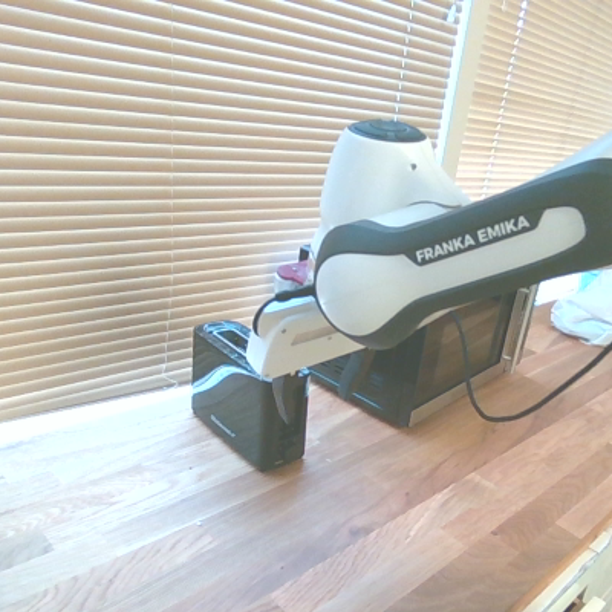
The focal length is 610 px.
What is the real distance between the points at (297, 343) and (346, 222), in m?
0.139
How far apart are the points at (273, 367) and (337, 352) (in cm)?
8.1
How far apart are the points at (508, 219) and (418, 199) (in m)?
0.156
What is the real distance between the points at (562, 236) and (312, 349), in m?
0.331
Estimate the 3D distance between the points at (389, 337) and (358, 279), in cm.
5.0
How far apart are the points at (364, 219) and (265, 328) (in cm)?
14.5
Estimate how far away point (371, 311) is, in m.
0.447
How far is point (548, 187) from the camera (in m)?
0.363
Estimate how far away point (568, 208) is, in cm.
36.0
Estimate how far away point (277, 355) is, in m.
0.605
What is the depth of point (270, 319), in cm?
58.4
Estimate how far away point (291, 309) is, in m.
0.593
